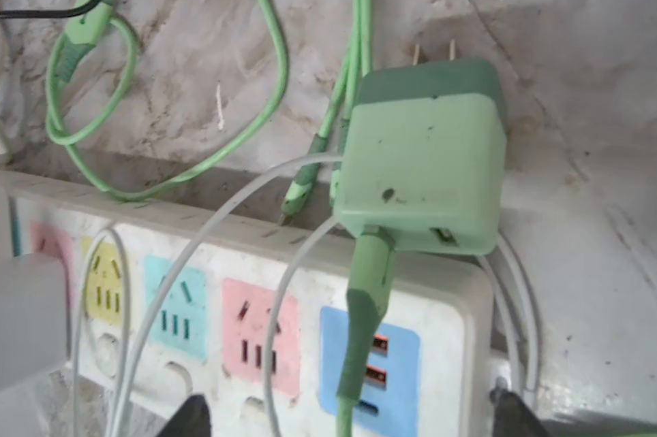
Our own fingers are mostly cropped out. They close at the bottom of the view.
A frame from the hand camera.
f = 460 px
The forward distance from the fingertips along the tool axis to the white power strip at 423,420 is 24 millimetres.
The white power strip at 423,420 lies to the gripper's right.
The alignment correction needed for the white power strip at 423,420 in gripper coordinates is 20 millimetres right and 34 millimetres down.
